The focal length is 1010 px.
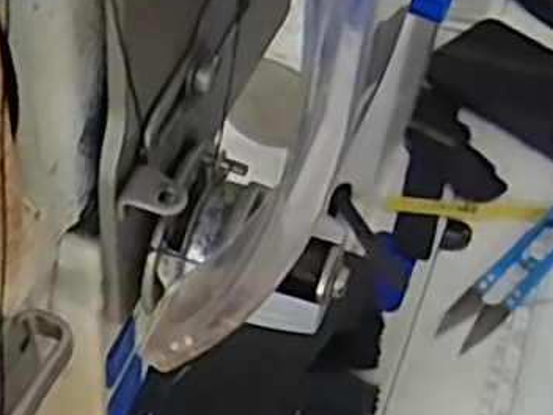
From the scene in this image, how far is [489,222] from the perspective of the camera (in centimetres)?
57.6

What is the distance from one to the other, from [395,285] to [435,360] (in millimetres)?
53

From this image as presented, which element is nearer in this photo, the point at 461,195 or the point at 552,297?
the point at 552,297

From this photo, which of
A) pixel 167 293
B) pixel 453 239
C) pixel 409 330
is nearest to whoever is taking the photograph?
pixel 167 293

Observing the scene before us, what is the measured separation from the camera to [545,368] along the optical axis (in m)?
0.512

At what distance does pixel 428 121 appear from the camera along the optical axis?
0.622 m

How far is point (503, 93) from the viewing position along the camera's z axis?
64.4 centimetres

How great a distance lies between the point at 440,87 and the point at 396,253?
5.51 inches

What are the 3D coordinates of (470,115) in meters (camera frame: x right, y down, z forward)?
(0.121, -0.057, 0.630)

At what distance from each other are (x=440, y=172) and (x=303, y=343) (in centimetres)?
16.2

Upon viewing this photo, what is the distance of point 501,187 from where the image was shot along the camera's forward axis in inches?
23.25

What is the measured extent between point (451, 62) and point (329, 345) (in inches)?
9.77

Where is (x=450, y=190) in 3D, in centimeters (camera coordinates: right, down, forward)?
(10.1, -1.0, 58.8)

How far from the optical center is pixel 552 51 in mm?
669

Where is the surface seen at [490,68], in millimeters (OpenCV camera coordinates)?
(140, -91, 661)

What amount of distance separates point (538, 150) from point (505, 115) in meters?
0.035

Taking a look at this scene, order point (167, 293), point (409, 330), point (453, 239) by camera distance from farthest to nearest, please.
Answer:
point (453, 239), point (409, 330), point (167, 293)

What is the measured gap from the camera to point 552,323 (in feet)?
1.723

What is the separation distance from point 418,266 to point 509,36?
0.207 metres

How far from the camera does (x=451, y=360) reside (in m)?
0.509

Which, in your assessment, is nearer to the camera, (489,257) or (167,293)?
(167,293)

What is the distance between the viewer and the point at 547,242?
1.829ft

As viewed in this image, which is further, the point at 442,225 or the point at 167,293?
the point at 442,225
